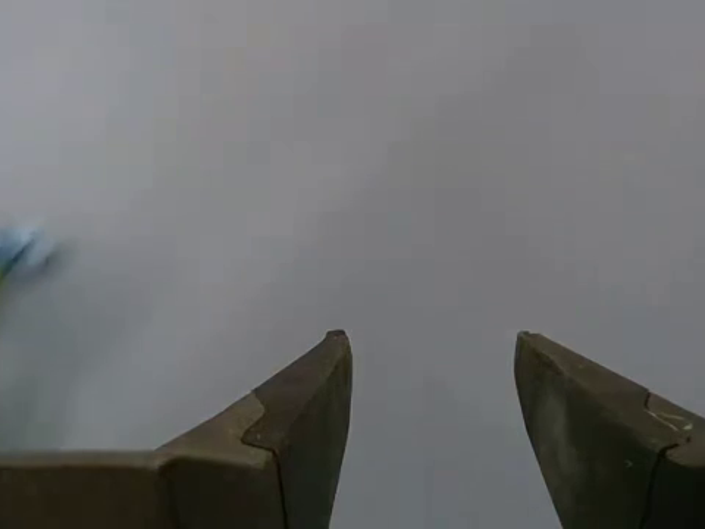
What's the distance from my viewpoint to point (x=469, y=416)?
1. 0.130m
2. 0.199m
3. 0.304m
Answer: 2
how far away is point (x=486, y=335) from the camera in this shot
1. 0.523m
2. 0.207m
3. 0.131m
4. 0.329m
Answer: 2
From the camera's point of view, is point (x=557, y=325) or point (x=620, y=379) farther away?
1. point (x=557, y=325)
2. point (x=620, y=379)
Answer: 1
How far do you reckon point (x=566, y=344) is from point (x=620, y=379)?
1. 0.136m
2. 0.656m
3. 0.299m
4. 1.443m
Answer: 1
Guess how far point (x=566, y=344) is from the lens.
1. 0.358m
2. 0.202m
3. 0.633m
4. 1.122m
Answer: 2
